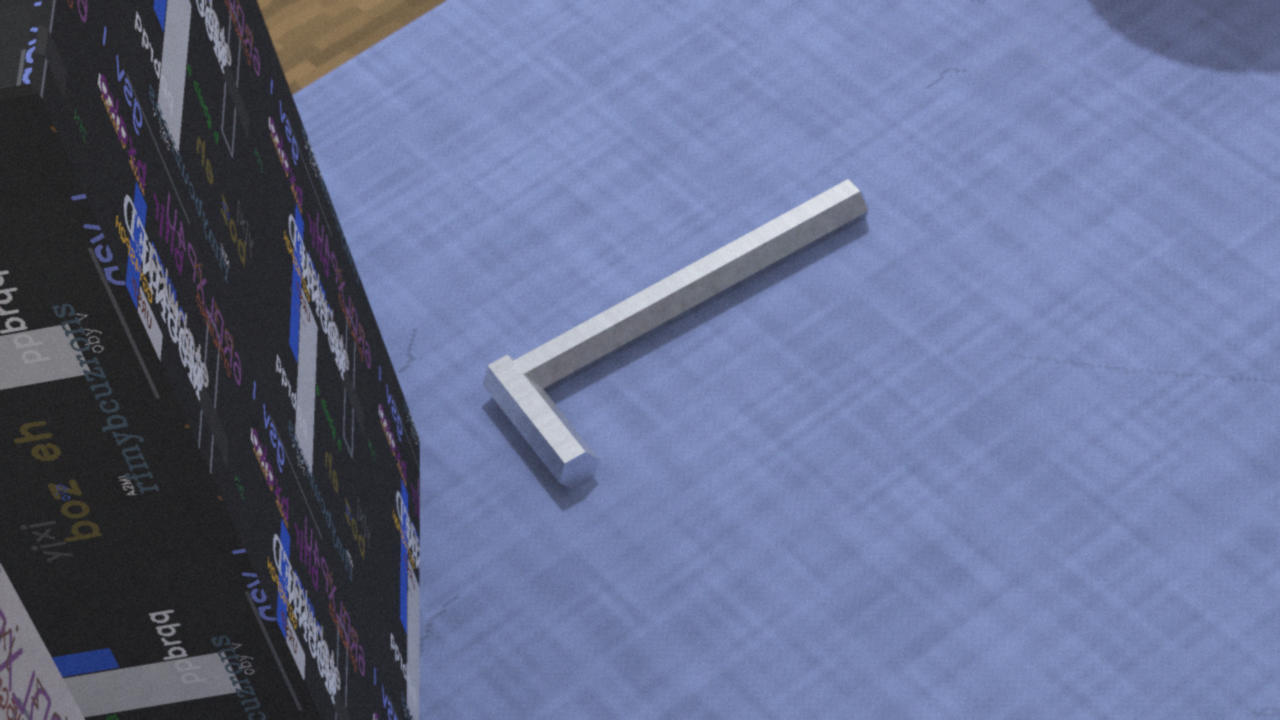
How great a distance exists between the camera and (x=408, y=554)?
0.45 meters

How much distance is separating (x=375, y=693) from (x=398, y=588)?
0.03m

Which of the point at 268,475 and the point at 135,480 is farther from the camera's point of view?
the point at 268,475

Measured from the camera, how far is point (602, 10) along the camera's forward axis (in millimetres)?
534

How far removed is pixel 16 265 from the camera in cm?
31.7

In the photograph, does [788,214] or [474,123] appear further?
[474,123]

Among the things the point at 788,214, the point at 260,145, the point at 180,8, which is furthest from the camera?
the point at 788,214

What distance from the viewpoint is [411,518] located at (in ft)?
1.48

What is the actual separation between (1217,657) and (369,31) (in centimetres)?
152.7

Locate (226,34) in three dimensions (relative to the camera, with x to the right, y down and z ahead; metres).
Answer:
(-0.052, -0.041, 0.386)

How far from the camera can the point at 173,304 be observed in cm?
33.7

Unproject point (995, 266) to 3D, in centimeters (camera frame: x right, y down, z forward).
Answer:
(5.5, -1.4, 47.2)

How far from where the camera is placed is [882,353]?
0.46 m

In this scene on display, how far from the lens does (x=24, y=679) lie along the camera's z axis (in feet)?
0.83

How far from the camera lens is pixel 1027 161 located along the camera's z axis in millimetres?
487

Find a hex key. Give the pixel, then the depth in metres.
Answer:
(648, 318), 0.473 metres

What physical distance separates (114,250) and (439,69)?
21.9 cm

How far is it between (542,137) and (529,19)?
0.03m
